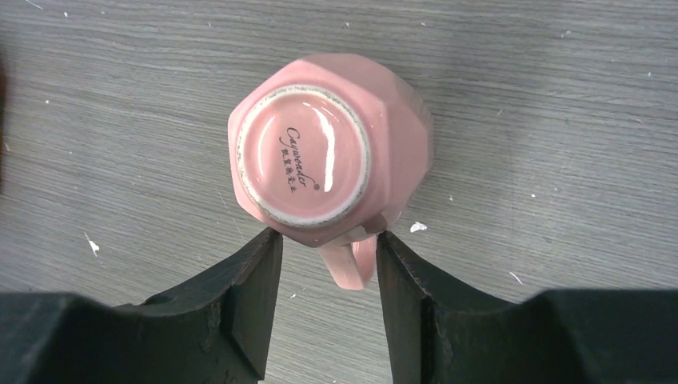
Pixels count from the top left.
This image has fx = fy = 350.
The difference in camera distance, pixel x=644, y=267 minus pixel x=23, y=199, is -12.8 cm.
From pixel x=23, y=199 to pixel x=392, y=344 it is 37.1 cm.
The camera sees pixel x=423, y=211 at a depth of 21.5 cm.
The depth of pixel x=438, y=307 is 6.8 cm.
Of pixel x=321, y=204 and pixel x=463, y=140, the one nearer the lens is pixel x=321, y=204.
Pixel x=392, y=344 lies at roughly 11.0 cm from the camera.
